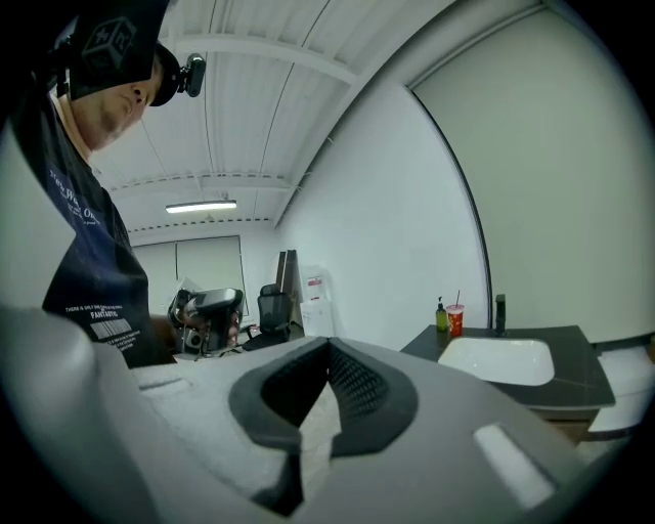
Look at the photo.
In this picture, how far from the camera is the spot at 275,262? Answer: The spot at 275,262 sits about 2.88 meters away.
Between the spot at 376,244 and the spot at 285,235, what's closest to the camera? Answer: The spot at 376,244 is the nearer one.
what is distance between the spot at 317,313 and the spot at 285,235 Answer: Approximately 2.09 meters.
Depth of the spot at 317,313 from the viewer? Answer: 1.71 meters.
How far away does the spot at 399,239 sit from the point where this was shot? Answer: 0.97 meters.
